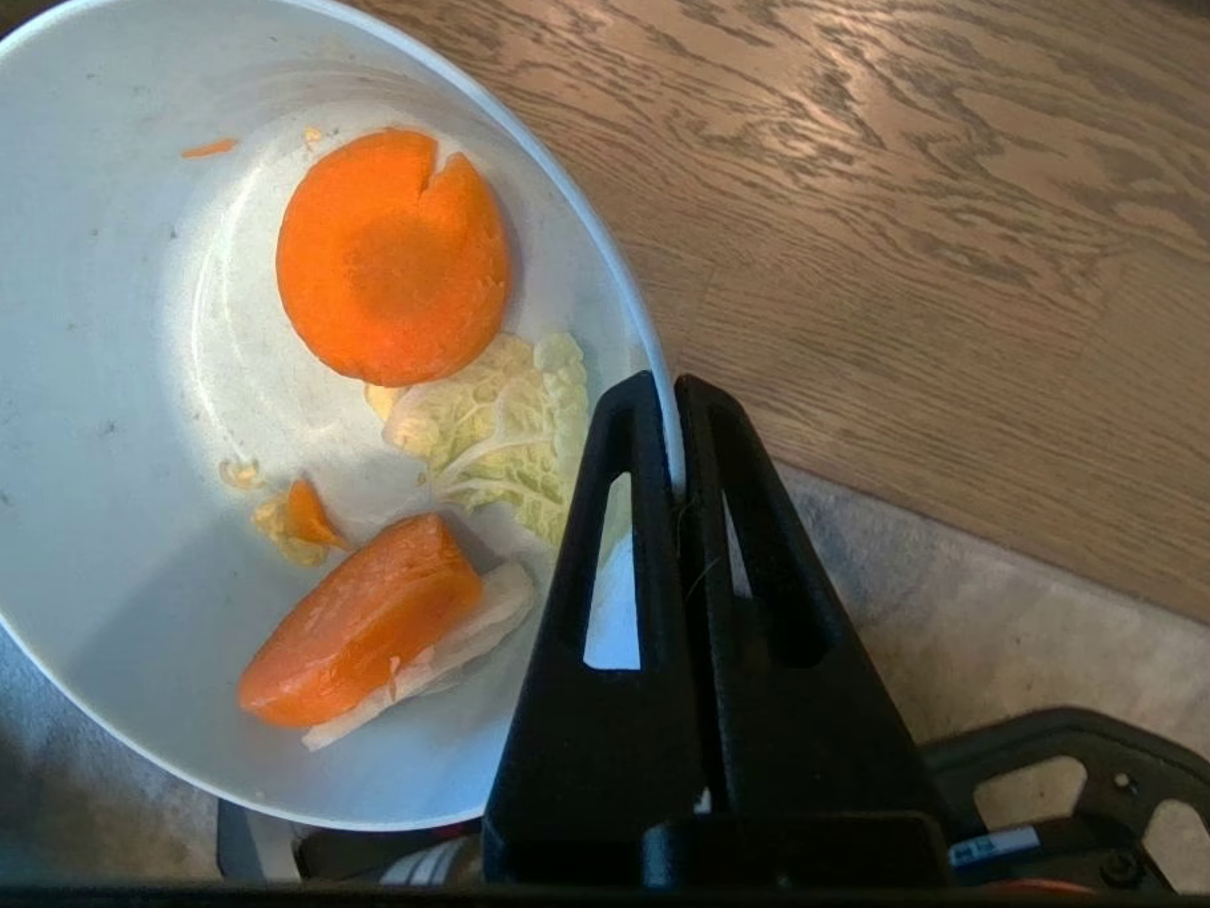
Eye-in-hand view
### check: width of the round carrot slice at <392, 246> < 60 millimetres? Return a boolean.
true

